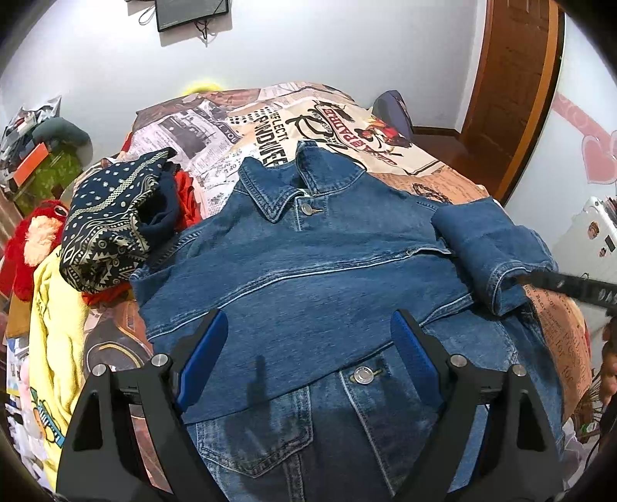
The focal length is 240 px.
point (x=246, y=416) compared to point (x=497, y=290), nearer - point (x=246, y=416)
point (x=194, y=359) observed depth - 0.07 metres
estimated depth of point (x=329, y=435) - 0.12 metres
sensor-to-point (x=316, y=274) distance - 0.23 metres
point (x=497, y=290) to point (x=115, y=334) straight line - 0.45 metres
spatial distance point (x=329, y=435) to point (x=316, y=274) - 0.15 metres
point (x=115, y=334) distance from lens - 0.23 metres
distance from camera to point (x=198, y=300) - 0.23 metres
